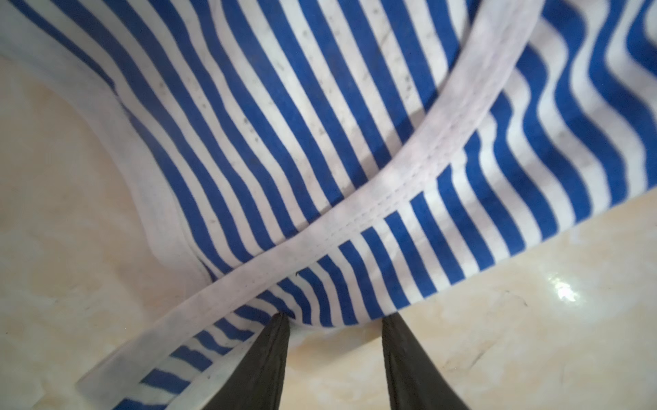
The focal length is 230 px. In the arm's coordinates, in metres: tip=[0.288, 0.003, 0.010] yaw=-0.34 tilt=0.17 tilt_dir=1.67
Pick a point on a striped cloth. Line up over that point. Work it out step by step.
Striped cloth: pixel (249, 106)
Going straight down, the gripper lands at: (330, 328)
Error right in the image ≈ -0.024 m
Error up in the image ≈ 0.081 m
Image right, in the arm's axes = (cos(yaw), sin(yaw)) = (cos(-0.34), sin(-0.34)) = (0.943, -0.333)
Image up, in the arm's axes = (-sin(yaw), cos(yaw)) = (0.333, 0.943)
Move = error right × image right + error up × image up = -0.024 × (0.943, -0.333) + 0.081 × (0.333, 0.943) = (0.004, 0.084) m
Target = tip + move = (0.288, 0.003) + (0.004, 0.084) = (0.292, 0.087) m
Distance to move = √(0.004² + 0.084²) = 0.084 m
Lined up already (within 0.02 m)? 0.084 ≥ 0.02, so no
